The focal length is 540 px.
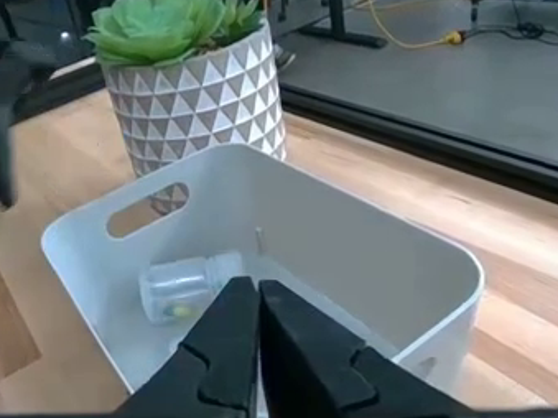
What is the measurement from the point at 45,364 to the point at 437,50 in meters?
3.391

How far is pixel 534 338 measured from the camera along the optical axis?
290 mm

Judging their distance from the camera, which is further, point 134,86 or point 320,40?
point 320,40

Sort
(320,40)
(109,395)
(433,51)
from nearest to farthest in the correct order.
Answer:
(109,395), (433,51), (320,40)

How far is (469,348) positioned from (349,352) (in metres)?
0.239

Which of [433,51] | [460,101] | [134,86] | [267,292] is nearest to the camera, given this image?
[267,292]

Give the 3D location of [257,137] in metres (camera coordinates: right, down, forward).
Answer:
(-0.017, -0.053, 0.398)

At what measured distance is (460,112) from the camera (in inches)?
103.90

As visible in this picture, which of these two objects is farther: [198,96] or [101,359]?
[198,96]

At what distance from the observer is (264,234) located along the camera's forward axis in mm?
357

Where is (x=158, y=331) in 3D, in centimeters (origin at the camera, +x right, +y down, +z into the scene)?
(-7.3, 7.4, 31.8)

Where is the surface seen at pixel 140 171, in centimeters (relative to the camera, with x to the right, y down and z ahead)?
(-11.0, -2.9, 41.2)

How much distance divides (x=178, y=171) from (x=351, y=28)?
3.761m

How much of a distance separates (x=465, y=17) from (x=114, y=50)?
3751mm

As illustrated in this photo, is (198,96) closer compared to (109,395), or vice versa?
(109,395)

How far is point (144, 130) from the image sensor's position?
380 millimetres

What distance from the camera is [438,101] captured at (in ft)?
9.092

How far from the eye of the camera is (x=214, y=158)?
1.102 feet

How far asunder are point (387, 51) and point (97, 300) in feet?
11.133

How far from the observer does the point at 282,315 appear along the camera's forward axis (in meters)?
0.086

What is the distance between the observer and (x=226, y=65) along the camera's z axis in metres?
0.359

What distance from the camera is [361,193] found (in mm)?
421

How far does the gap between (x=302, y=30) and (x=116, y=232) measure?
12.053 feet
